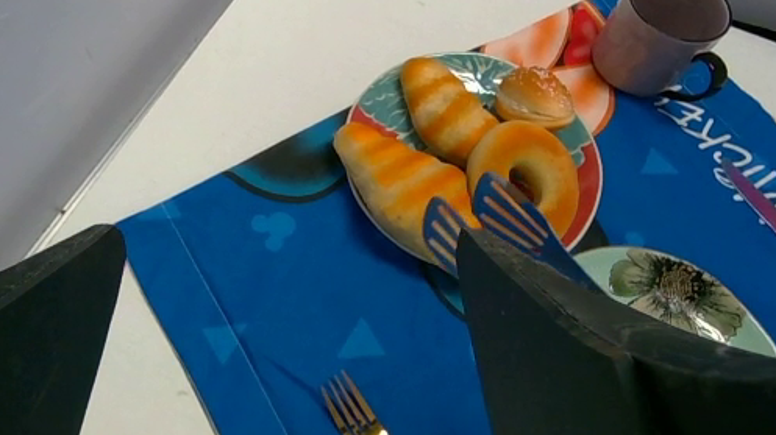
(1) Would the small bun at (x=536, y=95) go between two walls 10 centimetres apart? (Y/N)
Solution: Y
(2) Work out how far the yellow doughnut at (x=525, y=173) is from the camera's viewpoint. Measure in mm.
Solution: 465
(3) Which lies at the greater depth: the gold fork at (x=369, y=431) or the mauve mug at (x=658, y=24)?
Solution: mauve mug
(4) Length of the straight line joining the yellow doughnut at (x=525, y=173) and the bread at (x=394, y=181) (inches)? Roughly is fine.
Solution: 4
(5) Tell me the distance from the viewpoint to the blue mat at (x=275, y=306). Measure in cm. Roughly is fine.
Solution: 46
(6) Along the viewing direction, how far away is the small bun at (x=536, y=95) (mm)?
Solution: 486
